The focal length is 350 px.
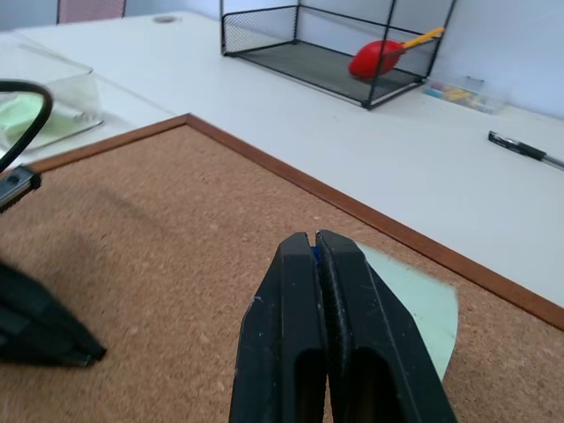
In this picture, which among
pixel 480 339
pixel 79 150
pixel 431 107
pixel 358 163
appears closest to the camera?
pixel 480 339

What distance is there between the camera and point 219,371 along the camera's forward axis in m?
0.161

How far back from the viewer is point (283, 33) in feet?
2.220

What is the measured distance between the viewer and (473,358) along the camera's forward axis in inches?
6.93

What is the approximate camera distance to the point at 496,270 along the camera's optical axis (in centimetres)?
24.1

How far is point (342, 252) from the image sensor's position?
0.079m

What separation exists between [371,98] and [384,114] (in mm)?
27

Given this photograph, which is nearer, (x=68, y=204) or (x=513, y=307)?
(x=513, y=307)

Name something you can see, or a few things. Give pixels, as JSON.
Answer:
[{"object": "green note", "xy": [417, 301]}]

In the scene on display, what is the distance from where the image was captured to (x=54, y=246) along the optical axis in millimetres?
214

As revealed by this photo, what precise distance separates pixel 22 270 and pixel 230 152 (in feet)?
0.603

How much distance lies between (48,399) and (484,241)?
28.8 cm

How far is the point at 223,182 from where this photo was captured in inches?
11.09

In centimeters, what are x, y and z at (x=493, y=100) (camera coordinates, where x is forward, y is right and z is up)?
(50.0, 31.7, 16.1)

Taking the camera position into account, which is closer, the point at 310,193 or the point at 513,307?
the point at 513,307

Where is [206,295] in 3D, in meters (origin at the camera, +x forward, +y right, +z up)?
(0.193, -0.039, -0.047)

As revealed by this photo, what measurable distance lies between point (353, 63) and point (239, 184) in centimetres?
36.3

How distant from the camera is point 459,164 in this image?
0.361 meters
